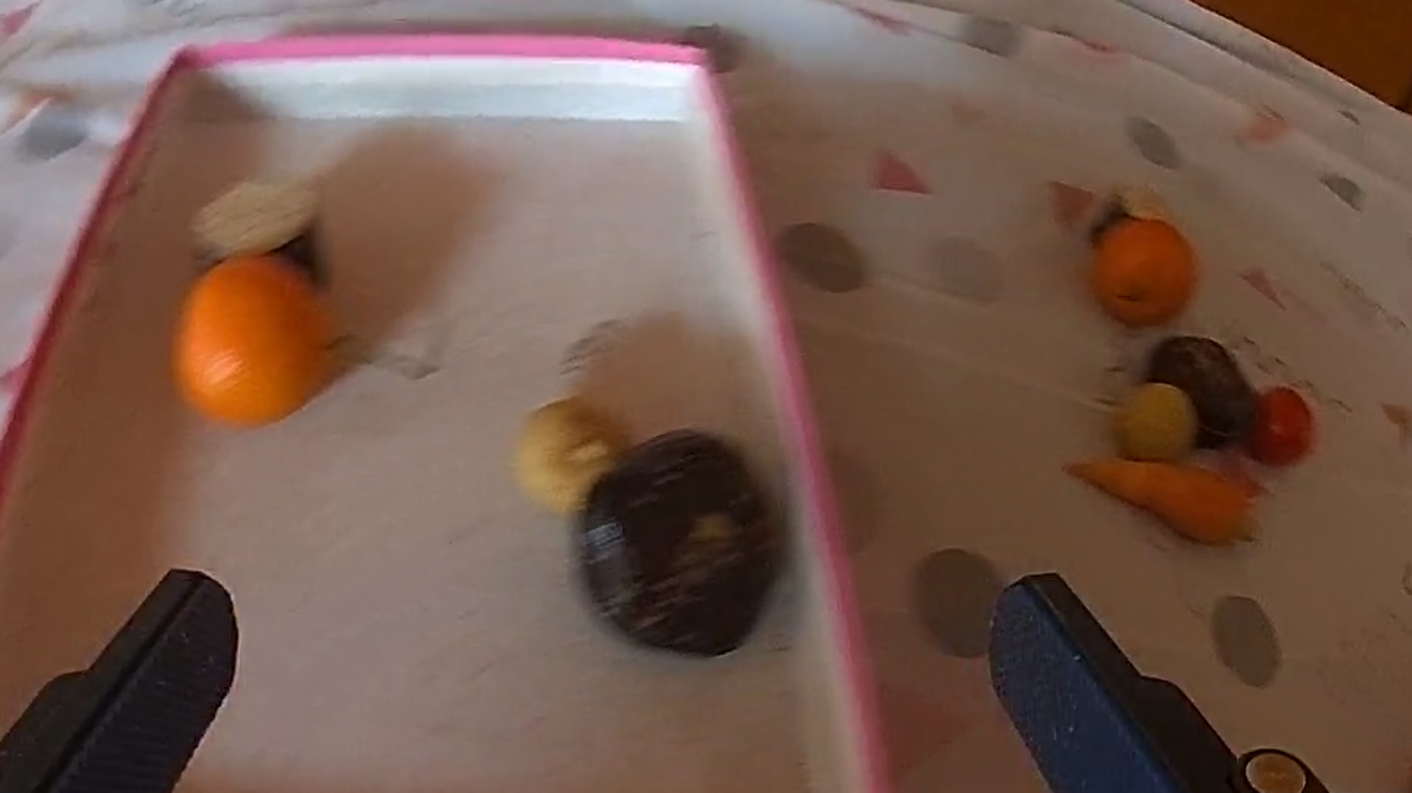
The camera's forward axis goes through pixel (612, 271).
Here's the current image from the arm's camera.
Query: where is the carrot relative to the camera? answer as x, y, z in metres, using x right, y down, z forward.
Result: (0.178, 0.058, 0.225)
